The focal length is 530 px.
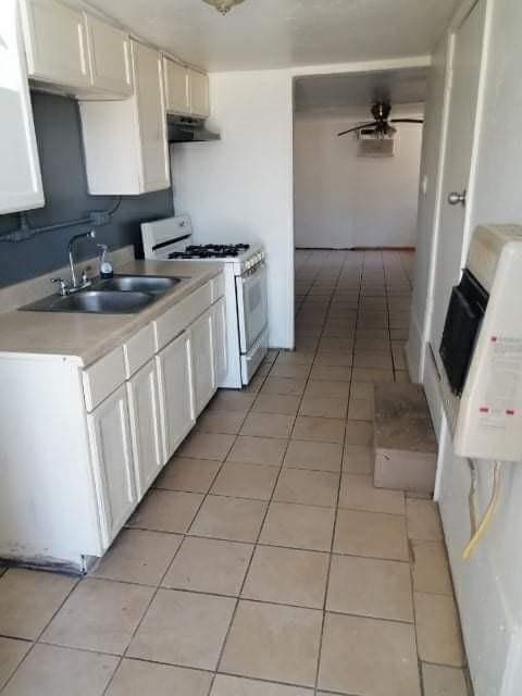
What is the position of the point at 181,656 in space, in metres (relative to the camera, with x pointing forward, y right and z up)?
(1.64, -0.25, -0.96)

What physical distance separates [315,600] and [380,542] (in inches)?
16.2

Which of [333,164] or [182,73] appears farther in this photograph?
[333,164]

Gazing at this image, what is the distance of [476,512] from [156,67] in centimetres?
274

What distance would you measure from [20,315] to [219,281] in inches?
52.2

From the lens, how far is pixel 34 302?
2396 mm

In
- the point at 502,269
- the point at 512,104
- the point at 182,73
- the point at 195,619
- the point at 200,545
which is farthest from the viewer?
the point at 182,73

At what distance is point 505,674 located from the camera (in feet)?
3.90

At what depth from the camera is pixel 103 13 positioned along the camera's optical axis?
230cm

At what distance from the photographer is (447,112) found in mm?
2693

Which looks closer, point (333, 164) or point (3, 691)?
point (3, 691)

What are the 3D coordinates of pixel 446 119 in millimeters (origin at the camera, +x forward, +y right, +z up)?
(2729, 961, 1186)

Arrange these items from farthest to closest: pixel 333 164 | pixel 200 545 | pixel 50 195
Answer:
pixel 333 164
pixel 50 195
pixel 200 545

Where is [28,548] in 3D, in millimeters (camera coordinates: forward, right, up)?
(1989, -877, -758)

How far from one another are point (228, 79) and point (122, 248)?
4.87ft

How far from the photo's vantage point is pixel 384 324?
193 inches

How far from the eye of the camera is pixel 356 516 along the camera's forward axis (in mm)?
2270

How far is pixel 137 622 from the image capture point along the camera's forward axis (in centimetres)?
176

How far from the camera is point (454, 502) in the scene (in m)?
1.95

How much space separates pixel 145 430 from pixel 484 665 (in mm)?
1463

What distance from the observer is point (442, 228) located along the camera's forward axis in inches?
109

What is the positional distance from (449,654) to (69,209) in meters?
2.52

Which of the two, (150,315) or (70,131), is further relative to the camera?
(70,131)
